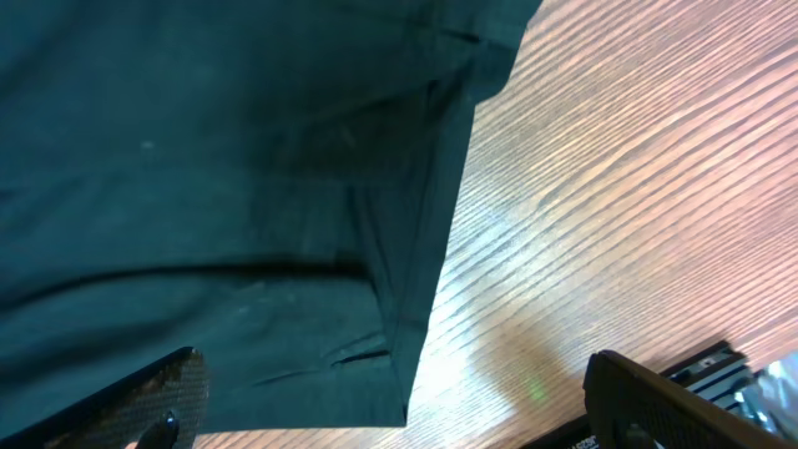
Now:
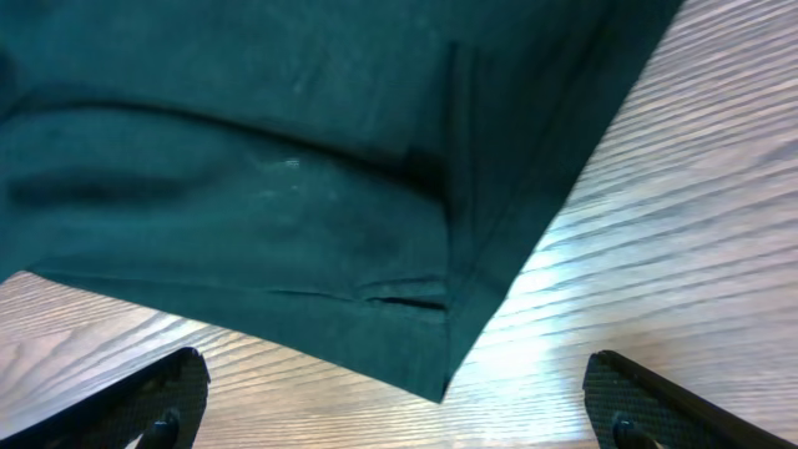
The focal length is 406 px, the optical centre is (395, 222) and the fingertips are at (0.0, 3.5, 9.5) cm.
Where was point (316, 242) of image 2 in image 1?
[283, 335]
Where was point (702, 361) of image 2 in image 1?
[558, 329]
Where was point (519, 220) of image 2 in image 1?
[419, 276]
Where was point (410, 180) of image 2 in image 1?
[343, 272]
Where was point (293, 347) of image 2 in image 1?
[276, 427]
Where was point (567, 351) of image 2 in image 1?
[479, 353]
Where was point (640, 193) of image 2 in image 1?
[485, 241]
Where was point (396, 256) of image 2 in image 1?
[344, 327]
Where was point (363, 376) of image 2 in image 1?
[340, 429]
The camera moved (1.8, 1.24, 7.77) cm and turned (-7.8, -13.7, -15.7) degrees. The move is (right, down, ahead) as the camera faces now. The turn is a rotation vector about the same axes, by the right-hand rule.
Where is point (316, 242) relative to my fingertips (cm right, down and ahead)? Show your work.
In image 1: (283, 335)
Lens distortion: small
Corrected for the turn = (283, 335) rotated by (7.8, 13.7, 15.7) degrees = (366, 255)
Disparity in x = 366 - 316 = 50 px
Pixels from centre = 366 - 395 = -29 px
Depth = (focal length * move right - pixels from centre * move ahead) / disparity = (406 * 1.8 - (-29) * 7.77) / 50 = (730.8 - (-225.33)) / 50 = 956.13 / 50 = 19.1 cm
Right of the camera = (x - centre x) * depth / focal length = (316 - 395) * 19.1 / 406 = -3.7 cm
Down from the camera = (y - centre y) * depth / focal length = (242 - 222) * 19.1 / 406 = 0.9 cm
Offset = (right, down, depth) - fingertips = (-3.7, 0.9, 19.1) - (0.0, 3.5, 9.5) = (-3.7, -2.6, 9.6) cm
Between the fingers? no
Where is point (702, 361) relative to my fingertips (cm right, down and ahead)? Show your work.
In image 1: (558, 329)
Lens distortion: small
Corrected for the turn = (558, 329) rotated by (7.8, 13.7, 15.7) degrees = (642, 339)
Disparity in x = 642 - 702 = -60 px
Pixels from centre = 642 - 395 = 247 px
Depth = (focal length * move right - pixels from centre * move ahead) / disparity = (406 * 1.8 - 247 * 7.77) / (-60) = (730.8 - 1919.19) / (-60) = -1188.39 / (-60) = 19.8 cm
Right of the camera ~ 15.2 cm
Down from the camera ~ 6.8 cm
Offset = (right, down, depth) - fingertips = (15.2, 6.8, 19.8) - (0.0, 3.5, 9.5) = (15.2, 3.3, 10.3) cm
Between the fingers? no
